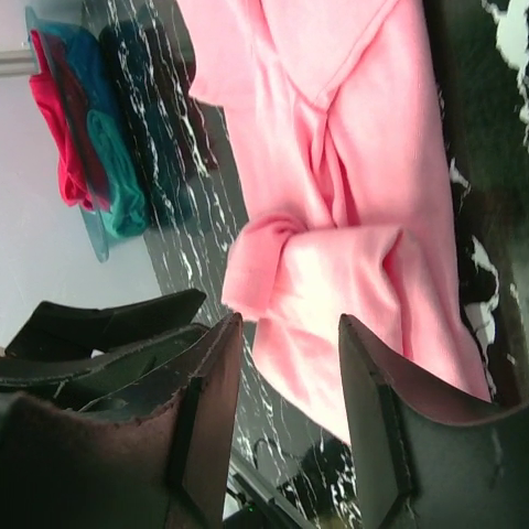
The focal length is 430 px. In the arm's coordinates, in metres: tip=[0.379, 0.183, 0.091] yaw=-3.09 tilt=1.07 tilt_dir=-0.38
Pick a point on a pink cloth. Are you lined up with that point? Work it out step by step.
Pink cloth: pixel (323, 85)
Where the gripper would land if lowered vertically: (385, 290)
Gap right in the image ≈ -0.068 m
Gap up in the image ≈ 0.069 m
Image right, in the arm's axes = (cos(yaw), sin(yaw)) = (cos(-3.09), sin(-3.09)) = (-0.999, -0.052)
Image up, in the arm's axes = (-sin(yaw), cos(yaw)) = (0.052, -0.999)
Move = gap right * image right + gap up * image up = -0.068 * (-0.999, -0.052) + 0.069 * (0.052, -0.999) = (0.072, -0.065) m
Goal = tip + move = (0.379, 0.183) + (0.072, -0.065) = (0.451, 0.118) m
Distance to move = sqrt(0.072^2 + (-0.065)^2) = 0.097 m
Lined up (within 0.02 m)? 0.097 >= 0.02, so no
